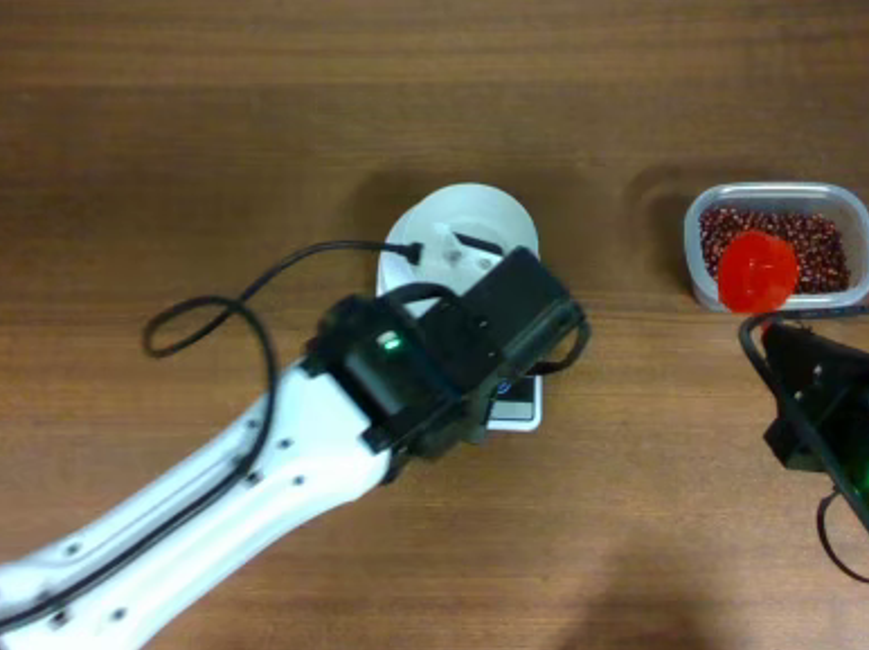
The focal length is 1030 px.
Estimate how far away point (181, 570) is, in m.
0.43
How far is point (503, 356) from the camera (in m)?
0.54
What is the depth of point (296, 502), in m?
0.46
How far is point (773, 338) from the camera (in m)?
0.68
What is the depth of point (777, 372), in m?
0.66
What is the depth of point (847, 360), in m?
0.60
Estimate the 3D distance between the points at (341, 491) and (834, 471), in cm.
32.4
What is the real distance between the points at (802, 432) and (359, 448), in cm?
28.0
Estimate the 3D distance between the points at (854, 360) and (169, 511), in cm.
40.5
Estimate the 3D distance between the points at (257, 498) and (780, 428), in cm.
33.0
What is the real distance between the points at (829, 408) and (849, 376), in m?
0.04
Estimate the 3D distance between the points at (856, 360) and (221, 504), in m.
0.39
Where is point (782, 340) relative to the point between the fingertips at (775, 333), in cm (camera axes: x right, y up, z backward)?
-0.1, -0.4, 1.4
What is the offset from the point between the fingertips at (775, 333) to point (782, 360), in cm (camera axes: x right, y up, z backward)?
-0.2, -1.7, 1.7
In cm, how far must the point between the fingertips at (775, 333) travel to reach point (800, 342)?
3.1
